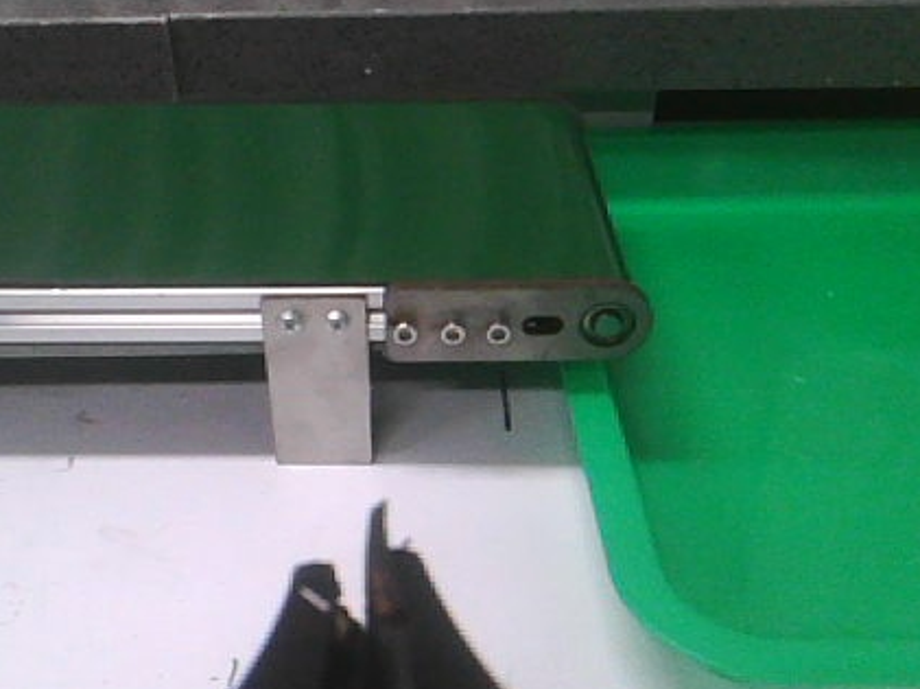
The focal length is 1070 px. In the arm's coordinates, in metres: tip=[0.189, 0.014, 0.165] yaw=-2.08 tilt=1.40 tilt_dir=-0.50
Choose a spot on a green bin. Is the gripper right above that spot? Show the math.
Green bin: pixel (829, 396)
Spot straight below the gripper: below the image
Gap right in the image: about 0.162 m
Gap up in the image: about 0.241 m
Image right, in the arm's axes = (cos(yaw), sin(yaw)) = (cos(-2.08), sin(-2.08)) = (-0.487, -0.873)
Image up, in the arm's axes = (-sin(yaw), cos(yaw)) = (0.873, -0.487)
Move = gap right * image right + gap up * image up = 0.162 * (-0.487, -0.873) + 0.241 * (0.873, -0.487) = (0.131, -0.259) m
New position = tip + move = (0.189, 0.014) + (0.131, -0.259) = (0.320, -0.245) m
Distance to move = sqrt(0.131^2 + (-0.259)^2) = 0.290 m
Lined up (within 0.02 m)? 0.290 >= 0.02, so no
